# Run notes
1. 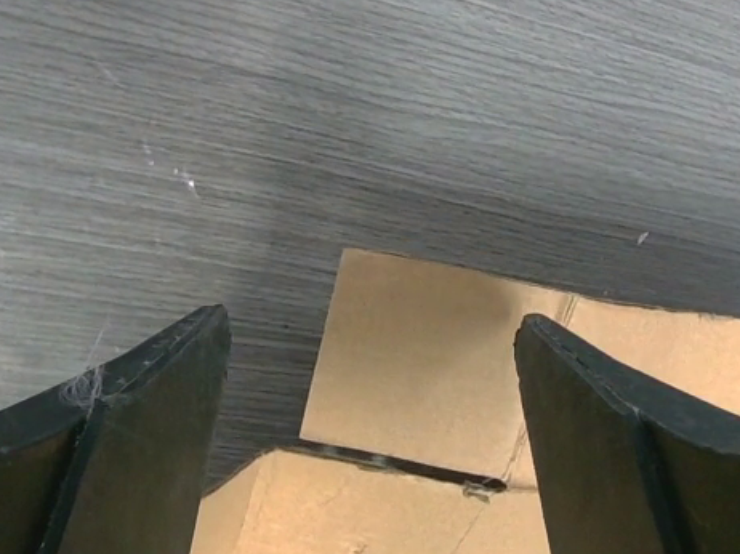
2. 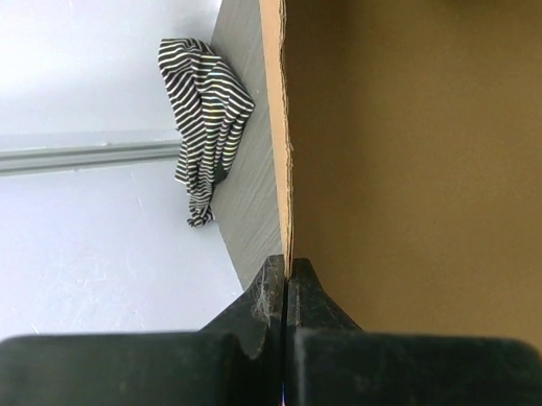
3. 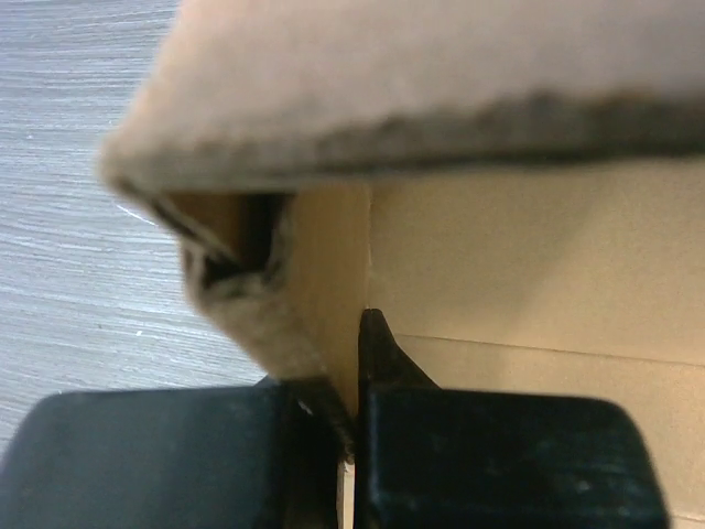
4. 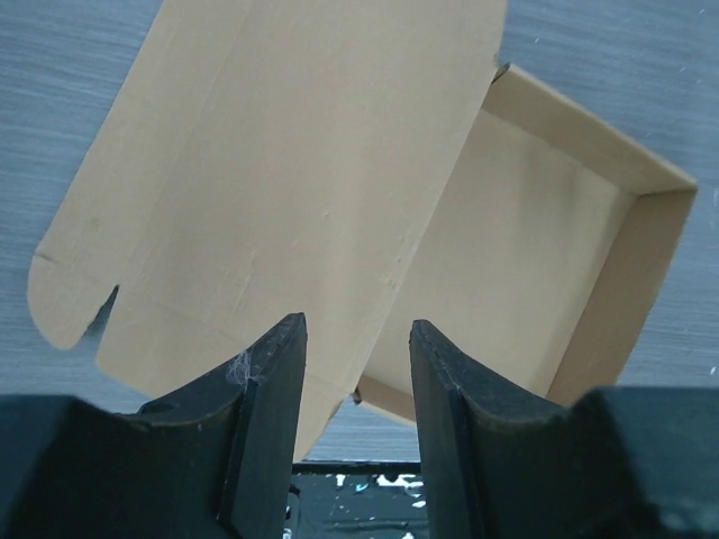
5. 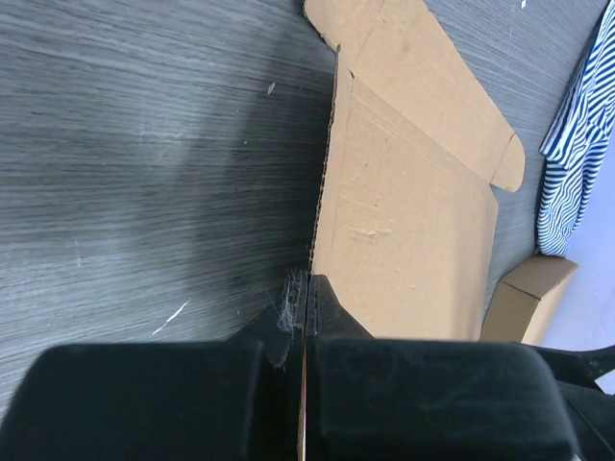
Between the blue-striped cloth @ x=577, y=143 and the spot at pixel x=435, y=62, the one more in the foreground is the spot at pixel x=435, y=62.
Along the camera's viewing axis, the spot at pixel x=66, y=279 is 5.8 inches out.
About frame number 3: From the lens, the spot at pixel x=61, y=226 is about 11.9 inches away.
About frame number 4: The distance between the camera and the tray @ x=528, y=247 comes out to 15.2 inches.
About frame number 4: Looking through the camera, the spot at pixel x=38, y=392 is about 12.6 inches away.
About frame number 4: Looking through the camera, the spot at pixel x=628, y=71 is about 15.6 inches away.
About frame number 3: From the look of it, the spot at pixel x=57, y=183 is 12.1 inches from the camera.
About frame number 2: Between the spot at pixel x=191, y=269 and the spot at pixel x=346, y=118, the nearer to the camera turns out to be the spot at pixel x=346, y=118.
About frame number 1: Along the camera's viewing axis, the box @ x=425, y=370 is 6.2 inches out.
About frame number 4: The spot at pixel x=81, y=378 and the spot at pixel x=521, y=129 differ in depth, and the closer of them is the spot at pixel x=81, y=378.
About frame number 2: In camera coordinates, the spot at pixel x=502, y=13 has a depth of 8.0 inches.
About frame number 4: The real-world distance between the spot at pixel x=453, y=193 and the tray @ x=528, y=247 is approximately 3.3 inches.
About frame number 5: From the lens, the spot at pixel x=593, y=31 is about 17.1 inches away.
